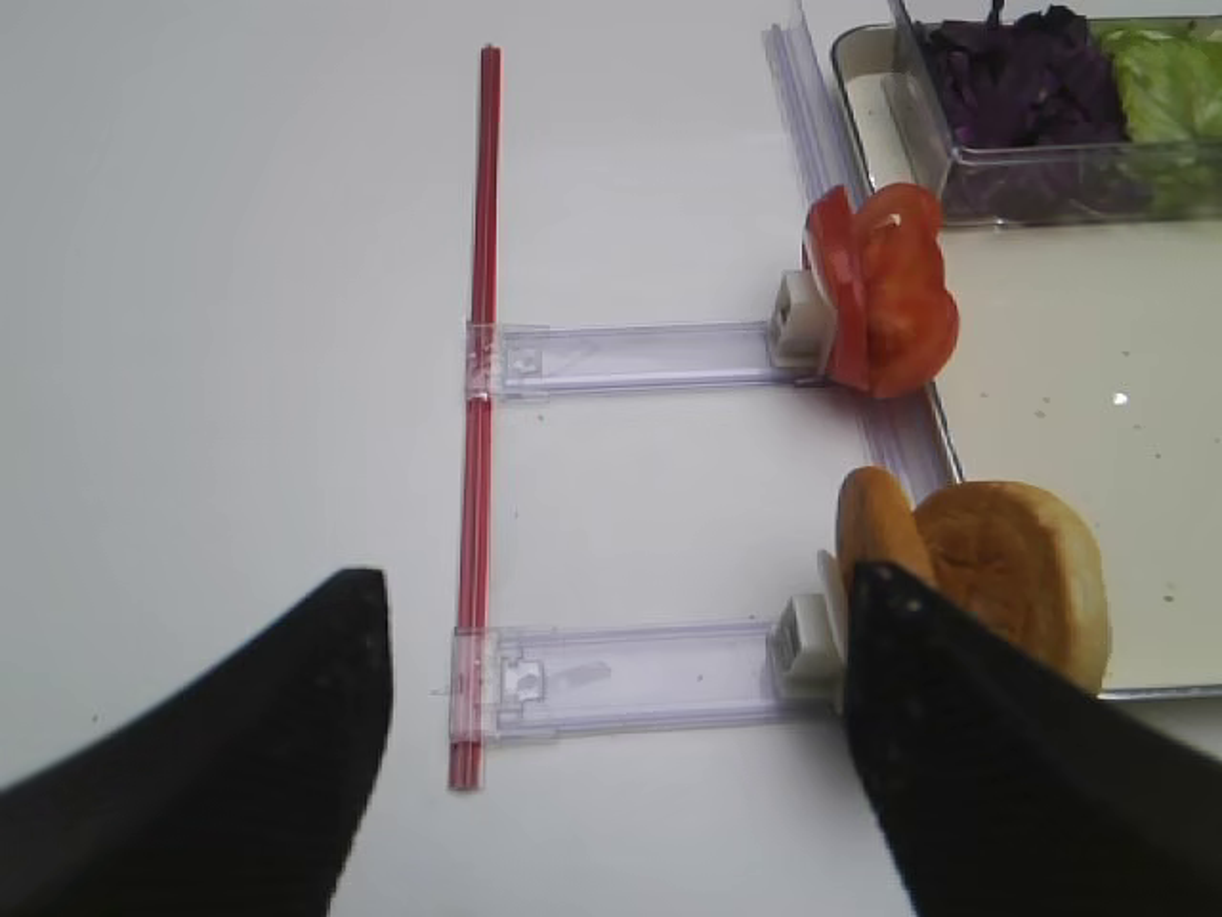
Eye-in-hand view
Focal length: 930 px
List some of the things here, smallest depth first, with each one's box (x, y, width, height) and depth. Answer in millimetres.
1. bread bun: [836, 466, 100, 126], 267 mm
2. bread bun: [915, 481, 196, 212], 282 mm
3. white plastic block: [769, 594, 75, 105], 296 mm
4. red rod: [449, 46, 53, 745], 315 mm
5. clear plastic rail: [451, 621, 381, 122], 330 mm
6. red tomato: [867, 279, 92, 118], 362 mm
7. red tomato: [808, 185, 63, 205], 373 mm
8. white plastic block: [768, 271, 68, 103], 385 mm
9. white tray: [832, 27, 390, 668], 406 mm
10. clear plastic rail: [468, 321, 355, 78], 409 mm
11. clear plastic bin: [884, 0, 338, 225], 429 mm
12. green lettuce: [1098, 25, 124, 191], 452 mm
13. purple lettuce: [922, 0, 205, 149], 456 mm
14. clear plastic rail: [764, 2, 101, 204], 493 mm

